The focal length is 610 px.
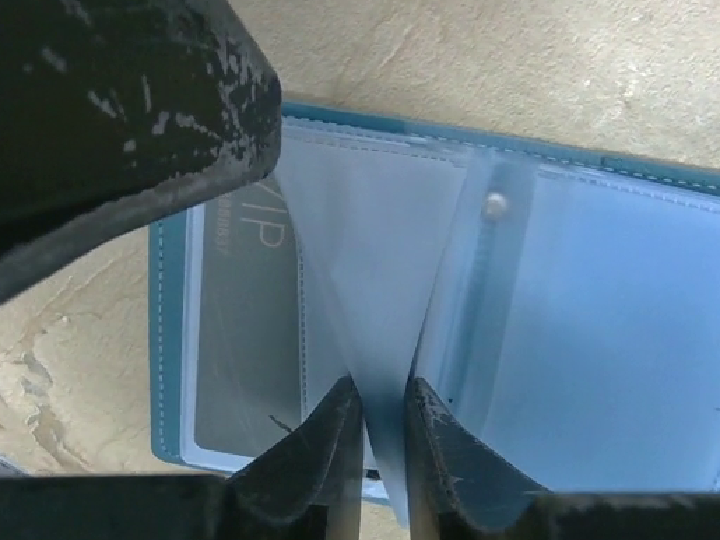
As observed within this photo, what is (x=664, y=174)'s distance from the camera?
12.7 cm

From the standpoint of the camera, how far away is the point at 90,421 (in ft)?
0.592

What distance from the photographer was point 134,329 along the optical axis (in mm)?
167

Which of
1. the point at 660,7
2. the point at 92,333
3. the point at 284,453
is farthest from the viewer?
the point at 92,333

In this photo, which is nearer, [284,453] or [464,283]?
[284,453]

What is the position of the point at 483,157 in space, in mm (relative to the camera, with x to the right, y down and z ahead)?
(27, -24, 131)

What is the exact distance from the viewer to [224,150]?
0.067m

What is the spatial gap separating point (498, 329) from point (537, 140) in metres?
0.043

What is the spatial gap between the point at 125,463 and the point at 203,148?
0.485 feet

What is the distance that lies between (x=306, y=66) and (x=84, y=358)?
0.103 meters

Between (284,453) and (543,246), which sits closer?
(284,453)

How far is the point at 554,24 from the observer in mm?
124

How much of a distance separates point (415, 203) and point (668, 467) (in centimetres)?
8.7

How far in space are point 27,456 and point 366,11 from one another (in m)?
0.164

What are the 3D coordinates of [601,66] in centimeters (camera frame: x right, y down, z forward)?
(5.0, -4.2, 12.5)

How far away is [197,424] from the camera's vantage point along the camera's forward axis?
0.163 m

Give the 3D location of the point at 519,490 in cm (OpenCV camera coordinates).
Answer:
(2.1, 2.8, 7.6)

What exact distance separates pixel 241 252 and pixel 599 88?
0.290 ft

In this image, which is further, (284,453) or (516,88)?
(516,88)

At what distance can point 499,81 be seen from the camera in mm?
130

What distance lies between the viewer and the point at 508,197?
13.1cm

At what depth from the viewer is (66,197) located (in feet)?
0.170

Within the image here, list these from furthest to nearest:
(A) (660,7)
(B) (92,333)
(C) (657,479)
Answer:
(B) (92,333) → (C) (657,479) → (A) (660,7)
